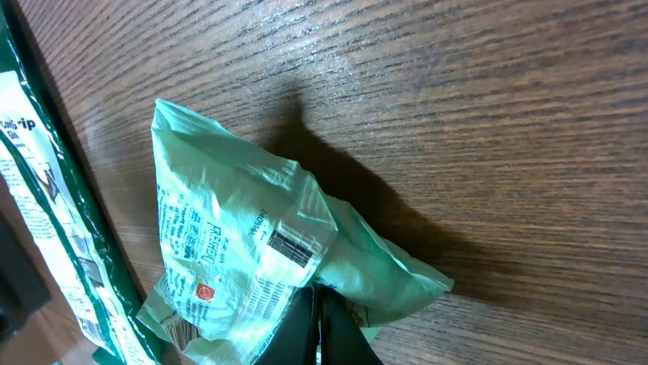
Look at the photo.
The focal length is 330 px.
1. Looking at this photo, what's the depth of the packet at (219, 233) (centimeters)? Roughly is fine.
about 8 centimeters
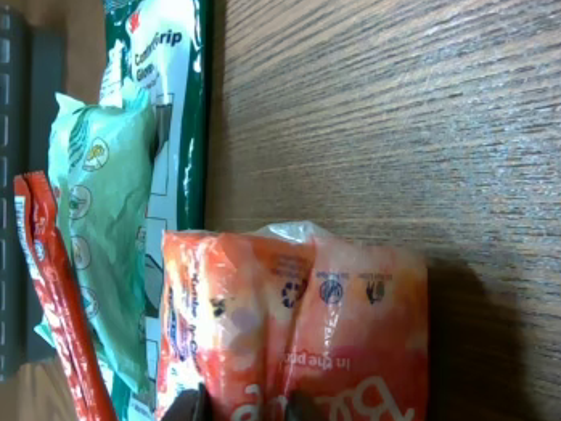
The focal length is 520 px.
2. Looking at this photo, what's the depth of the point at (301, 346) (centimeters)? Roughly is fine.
about 9 centimeters
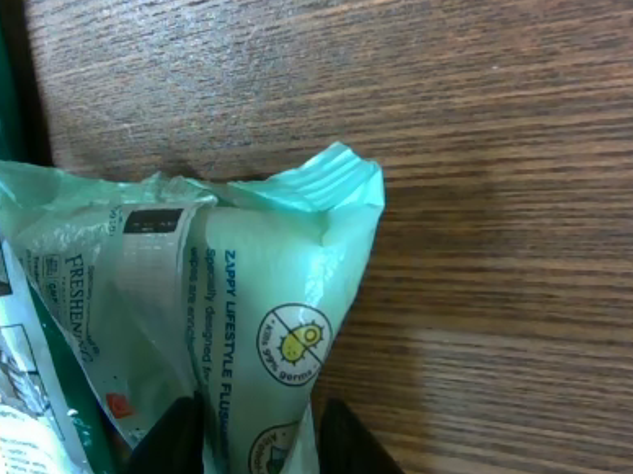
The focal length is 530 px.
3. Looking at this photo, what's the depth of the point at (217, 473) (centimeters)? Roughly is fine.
about 9 centimeters
